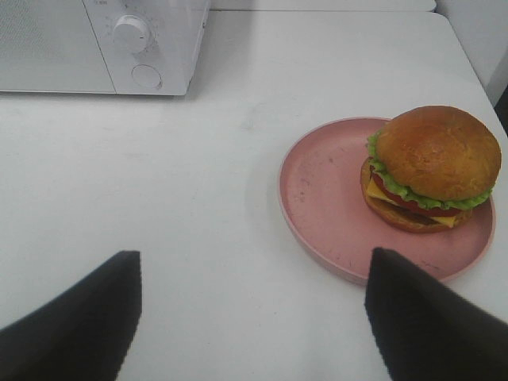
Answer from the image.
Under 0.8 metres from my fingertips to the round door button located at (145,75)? yes
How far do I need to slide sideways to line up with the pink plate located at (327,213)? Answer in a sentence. Measured left/right from the fingertips, the pink plate located at (327,213) sits 0.081 metres right.
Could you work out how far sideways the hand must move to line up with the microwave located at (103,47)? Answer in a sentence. The off-center distance of the microwave located at (103,47) from the gripper centerline is 0.168 metres left.
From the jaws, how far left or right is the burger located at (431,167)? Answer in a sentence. Relative to the jaws, the side-to-side position of the burger located at (431,167) is 0.155 metres right.
